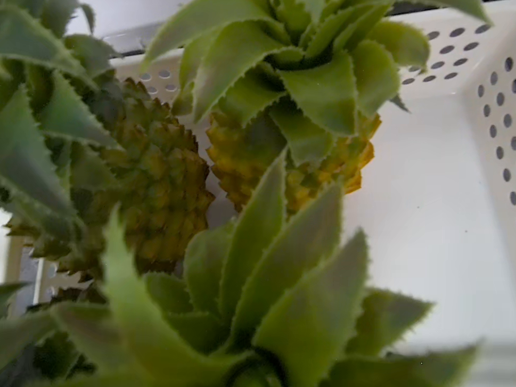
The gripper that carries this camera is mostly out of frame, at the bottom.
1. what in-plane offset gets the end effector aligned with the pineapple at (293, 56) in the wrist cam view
right: 2.6 cm; up: 6.6 cm
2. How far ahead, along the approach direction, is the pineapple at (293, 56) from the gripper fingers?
about 6.0 cm
